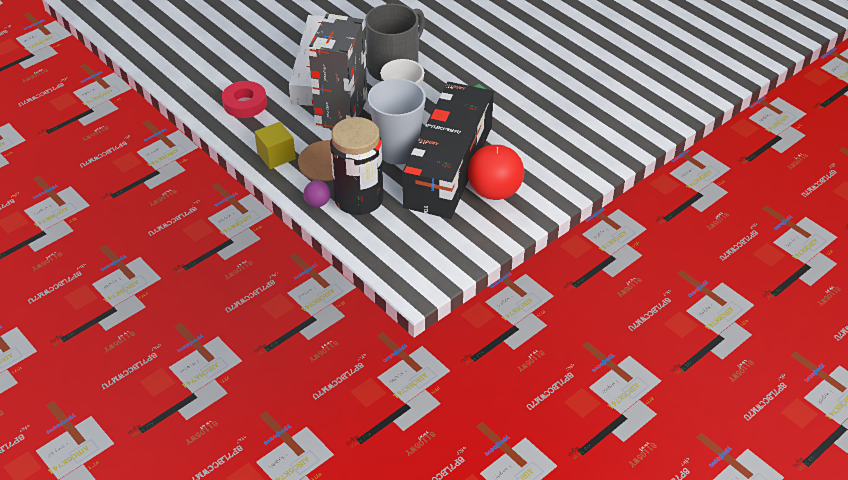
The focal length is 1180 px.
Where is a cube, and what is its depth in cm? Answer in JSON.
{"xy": [275, 145], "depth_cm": 178.0}
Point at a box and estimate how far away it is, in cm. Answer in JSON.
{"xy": [447, 150], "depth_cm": 172.3}
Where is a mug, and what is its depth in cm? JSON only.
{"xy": [392, 44], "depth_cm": 189.3}
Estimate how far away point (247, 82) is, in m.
1.921
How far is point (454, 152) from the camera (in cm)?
172.0
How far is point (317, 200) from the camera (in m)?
1.724
